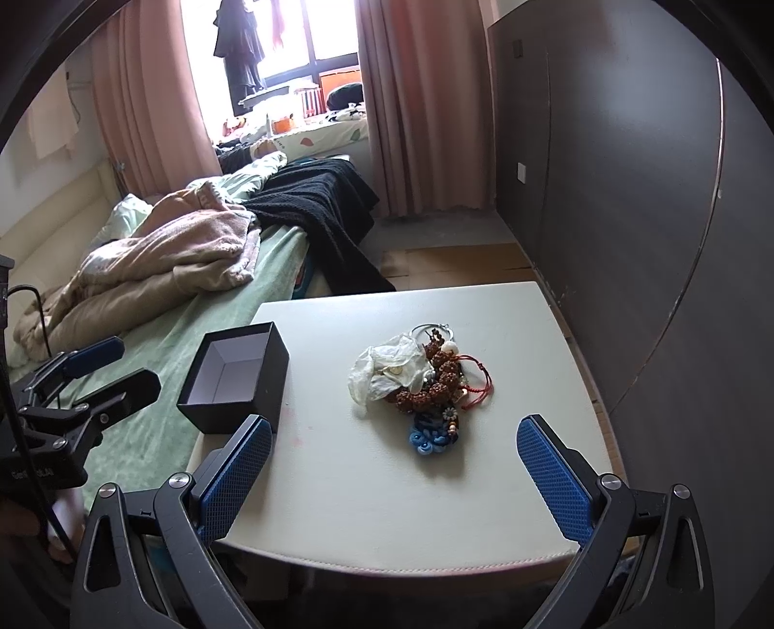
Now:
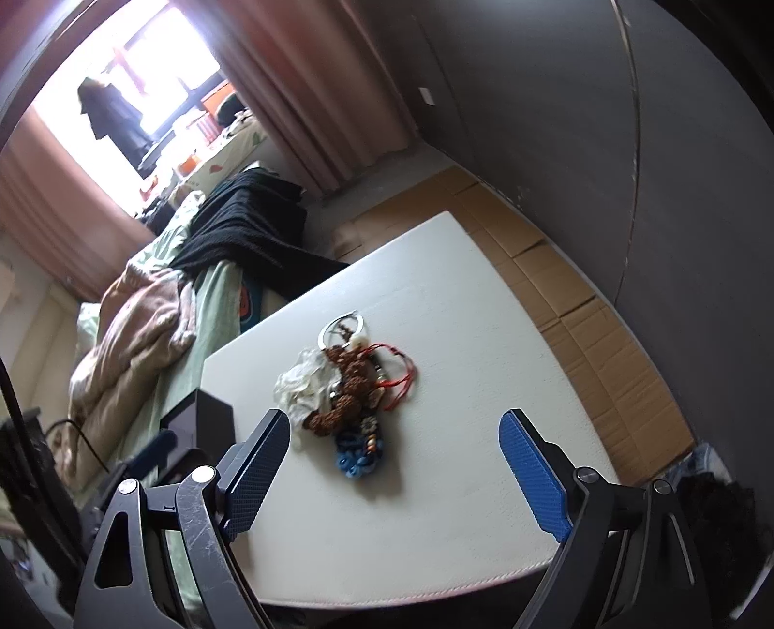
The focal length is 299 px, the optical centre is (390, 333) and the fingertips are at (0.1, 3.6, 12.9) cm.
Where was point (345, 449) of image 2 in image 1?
[422, 427]
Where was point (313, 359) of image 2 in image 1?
[413, 345]
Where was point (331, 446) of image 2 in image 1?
[408, 422]
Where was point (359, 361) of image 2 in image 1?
[454, 362]
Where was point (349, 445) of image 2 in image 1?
[427, 425]
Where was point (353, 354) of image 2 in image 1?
[447, 356]
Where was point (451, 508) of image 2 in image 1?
[500, 498]
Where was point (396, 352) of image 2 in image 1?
[482, 368]
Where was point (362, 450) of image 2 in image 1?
[440, 432]
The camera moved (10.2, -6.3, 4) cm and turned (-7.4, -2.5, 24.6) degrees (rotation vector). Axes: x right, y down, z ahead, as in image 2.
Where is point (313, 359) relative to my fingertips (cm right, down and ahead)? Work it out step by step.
In image 1: (413, 345)
Lens distortion: small
Without the rotation = (413, 345) rotated by (7.4, 2.5, -24.6) degrees = (421, 294)
Parallax in x = 421 - 313 = 108 px
Pixels from centre = 421 - 390 = 31 px
Depth = (focal length × move right - pixels from centre × move ahead) / parallax = (299 × 10.2 - 31 × 4) / 108 = (3049.8 - 124) / 108 = 2925.8 / 108 = 27.1 cm
Right of the camera ≈ -7.2 cm
Down from the camera ≈ 2.5 cm
Offset = (right, down, depth) - fingertips = (-7.2, 2.5, 27.1) - (0.1, 3.6, 12.9) = (-7.3, -1.1, 14.2) cm
If I closed now, would that point be between the fingertips? no
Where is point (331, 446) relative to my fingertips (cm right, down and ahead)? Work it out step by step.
In image 1: (408, 422)
Lens distortion: small
Without the rotation = (408, 422) rotated by (7.4, 2.5, -24.6) degrees = (447, 365)
Parallax in x = 447 - 331 = 116 px
Pixels from centre = 447 - 390 = 57 px
Depth = (focal length × move right - pixels from centre × move ahead) / parallax = (299 × 10.2 - 57 × 4) / 116 = (3049.8 - 228) / 116 = 2821.8 / 116 = 24.3 cm
Right of the camera ≈ -5.1 cm
Down from the camera ≈ 9.9 cm
Offset = (right, down, depth) - fingertips = (-5.1, 9.9, 24.3) - (0.1, 3.6, 12.9) = (-5.2, 6.3, 11.4) cm
If I closed now, would that point be between the fingertips? no
